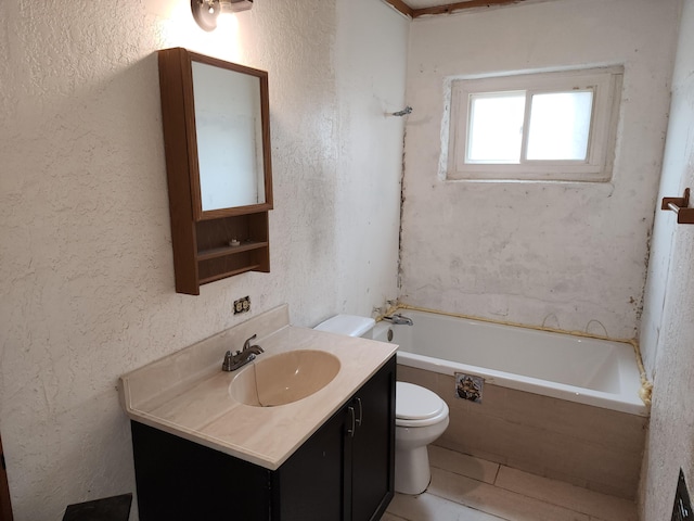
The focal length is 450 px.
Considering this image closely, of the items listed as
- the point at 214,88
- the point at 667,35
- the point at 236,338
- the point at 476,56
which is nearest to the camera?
the point at 214,88

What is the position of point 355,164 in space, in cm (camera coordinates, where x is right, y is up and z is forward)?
(5, 54, 253)

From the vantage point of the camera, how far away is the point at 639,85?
2469mm

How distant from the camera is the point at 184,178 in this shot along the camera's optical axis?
1369 mm

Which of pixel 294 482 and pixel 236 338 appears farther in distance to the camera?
pixel 236 338

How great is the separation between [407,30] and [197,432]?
275 centimetres

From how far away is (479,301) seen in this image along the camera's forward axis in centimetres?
310

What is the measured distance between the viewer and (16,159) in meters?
1.03

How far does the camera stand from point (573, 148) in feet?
9.15

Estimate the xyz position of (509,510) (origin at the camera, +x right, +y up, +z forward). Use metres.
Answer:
(0.73, -1.12, 2.02)

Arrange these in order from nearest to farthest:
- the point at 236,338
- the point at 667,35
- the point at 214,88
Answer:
the point at 214,88 < the point at 236,338 < the point at 667,35

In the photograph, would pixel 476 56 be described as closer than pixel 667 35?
No

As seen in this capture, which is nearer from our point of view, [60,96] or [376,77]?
[60,96]

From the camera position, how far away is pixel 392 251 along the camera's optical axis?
3.18 metres

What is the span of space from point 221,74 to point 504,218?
2078 mm

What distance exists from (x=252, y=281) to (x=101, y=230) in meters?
0.68

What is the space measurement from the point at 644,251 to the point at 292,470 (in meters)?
2.39

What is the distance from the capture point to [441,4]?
9.35ft

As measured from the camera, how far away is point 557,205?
9.11ft

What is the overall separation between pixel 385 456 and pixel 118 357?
1.13 meters

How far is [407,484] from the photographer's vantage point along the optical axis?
2117 millimetres

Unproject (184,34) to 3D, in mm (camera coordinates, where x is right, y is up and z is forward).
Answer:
(-508, 709, 1414)

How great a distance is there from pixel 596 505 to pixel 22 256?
2435 mm
